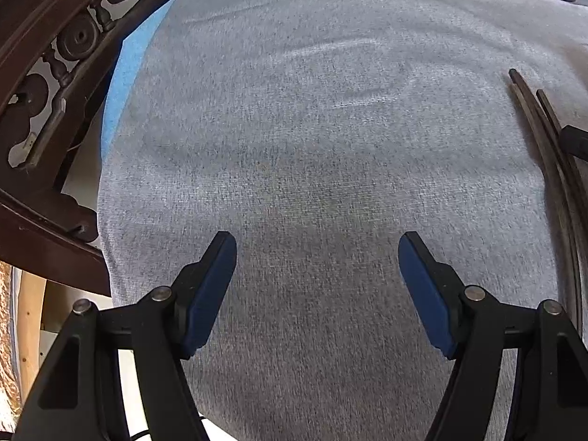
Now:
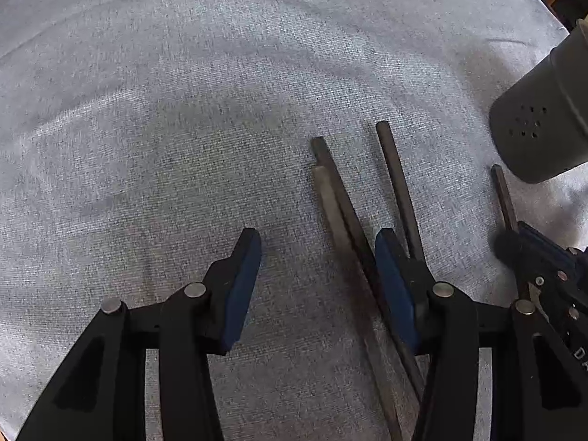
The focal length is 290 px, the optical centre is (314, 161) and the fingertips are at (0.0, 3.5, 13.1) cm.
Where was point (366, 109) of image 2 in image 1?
[518, 67]
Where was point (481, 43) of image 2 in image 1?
[578, 45]
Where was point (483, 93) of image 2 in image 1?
[583, 73]
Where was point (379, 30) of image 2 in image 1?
[515, 30]
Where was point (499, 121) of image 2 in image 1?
out of view
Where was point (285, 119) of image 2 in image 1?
[476, 66]
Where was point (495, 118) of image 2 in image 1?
out of view
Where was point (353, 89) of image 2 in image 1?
[509, 57]
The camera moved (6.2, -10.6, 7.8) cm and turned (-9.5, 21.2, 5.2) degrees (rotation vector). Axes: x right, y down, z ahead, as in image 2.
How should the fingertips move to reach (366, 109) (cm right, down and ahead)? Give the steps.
Same point in image 1: (518, 67)
Lens distortion: too large to triangulate
Depth by eye ≈ 16.3 cm
Right of the camera = (x - centre x) * depth / focal length = (366 - 314) * 16.3 / 290 = 2.9 cm
Down from the camera = (y - centre y) * depth / focal length = (109 - 161) * 16.3 / 290 = -2.9 cm
Offset = (right, down, depth) - fingertips = (2.9, -2.9, 16.3) - (0.0, 3.5, 13.1) = (2.9, -6.4, 3.2) cm
If I closed now, would that point be between the fingertips? no
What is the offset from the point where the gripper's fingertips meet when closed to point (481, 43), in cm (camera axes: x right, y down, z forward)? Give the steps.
Same point in image 1: (578, 45)
Lens distortion: too large to triangulate
Depth by eye ≈ 21.9 cm
Right of the camera ≈ 15.4 cm
Down from the camera ≈ -10.9 cm
Offset = (right, down, depth) - fingertips = (15.4, -10.9, 21.9) - (0.0, 3.5, 13.1) = (15.4, -14.4, 8.8) cm
If I closed now, would that point be between the fingertips? no
